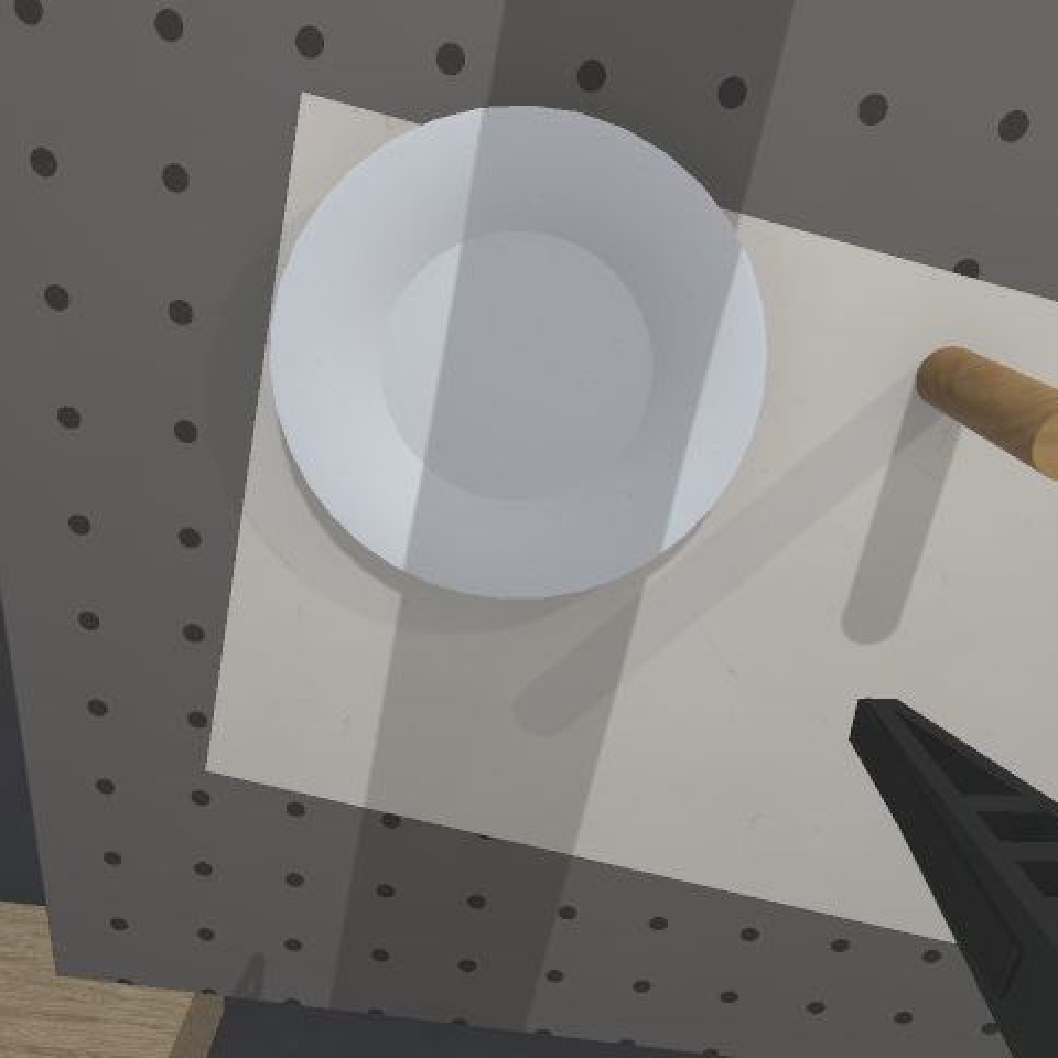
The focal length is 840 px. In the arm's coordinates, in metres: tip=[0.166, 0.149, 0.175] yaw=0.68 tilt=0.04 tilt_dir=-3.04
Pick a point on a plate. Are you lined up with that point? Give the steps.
Plate: pixel (519, 351)
Going straight down, the gripper lands at: (496, 346)
Offset right in the image ≈ 0.009 m
Offset up in the image ≈ -0.002 m
Image right, in the arm's axes = (cos(yaw), sin(yaw)) = (cos(0.68), sin(0.68)) = (0.778, 0.629)
Image up, in the arm's axes = (-sin(yaw), cos(yaw)) = (-0.629, 0.778)
Move = offset right × image right + offset up × image up = 0.009 × (0.778, 0.629) + (-0.002) × (-0.629, 0.778) = (0.008, 0.004) m
Target = tip + move = (0.166, 0.149) + (0.008, 0.004) = (0.174, 0.153) m
Length of the move = √(0.008² + 0.004²) = 0.009 m
Lined up (within 0.02 m)? 0.009 < 0.02, so yes
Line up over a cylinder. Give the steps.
Cylinder: pixel (1019, 413)
Going straight down, the gripper lands at: (496, 346)
Offset right in the image ≈ 0.159 m
Offset up in the image ≈ -0.005 m
Image right, in the arm's axes = (cos(yaw), sin(yaw)) = (cos(0.68), sin(0.68)) = (0.778, 0.629)
Image up, in the arm's axes = (-sin(yaw), cos(yaw)) = (-0.629, 0.778)
Move = offset right × image right + offset up × image up = 0.159 × (0.778, 0.629) + (-0.005) × (-0.629, 0.778) = (0.127, 0.096) m
Target = tip + move = (0.166, 0.149) + (0.127, 0.096) = (0.293, 0.245) m
Length of the move = √(0.127² + 0.096²) = 0.159 m
Lined up to begin with (within 0.02 m)? 0.159 ≥ 0.02, so no
